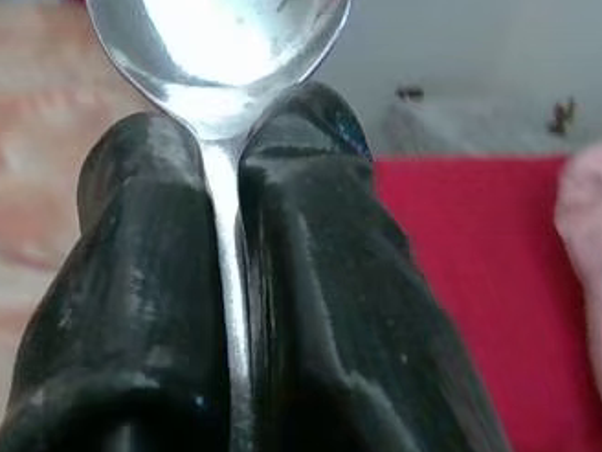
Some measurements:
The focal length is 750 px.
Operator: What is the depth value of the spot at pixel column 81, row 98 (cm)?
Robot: 60.9 centimeters.
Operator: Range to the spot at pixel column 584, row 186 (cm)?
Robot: 70.8 centimeters.
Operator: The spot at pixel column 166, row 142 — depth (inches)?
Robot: 3.5 inches.
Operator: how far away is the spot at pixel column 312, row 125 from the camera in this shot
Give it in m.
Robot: 0.093 meters.
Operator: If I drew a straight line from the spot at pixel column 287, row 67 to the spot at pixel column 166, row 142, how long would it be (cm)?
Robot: 2.7 centimeters.
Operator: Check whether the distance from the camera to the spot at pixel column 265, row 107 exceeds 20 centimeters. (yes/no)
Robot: No.
